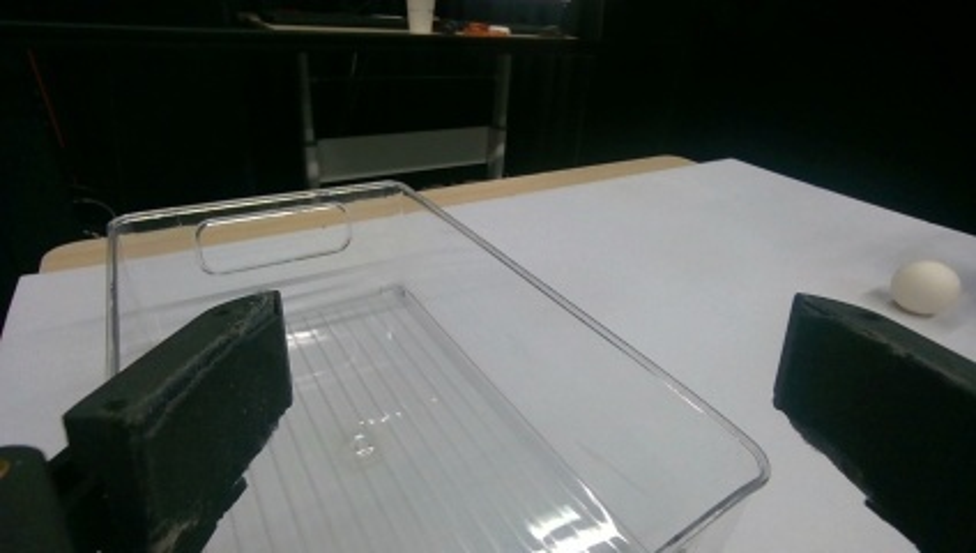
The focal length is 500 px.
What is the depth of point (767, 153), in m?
0.84
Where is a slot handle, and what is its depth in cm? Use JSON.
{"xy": [272, 238], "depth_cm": 40.6}
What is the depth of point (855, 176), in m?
0.71
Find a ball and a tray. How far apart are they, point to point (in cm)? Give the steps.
Ball: pixel (926, 284), depth ≈ 36.2 cm
Tray: pixel (438, 390), depth ≈ 27.0 cm
Difference across the image ≈ 35.1 cm
Depth difference = 36.2 - 27.0 = 9.2 cm
Distance = √(difference across the image² + depth difference²) = √(35.1² + 9.2²) = 36.3 cm
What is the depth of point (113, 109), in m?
1.23
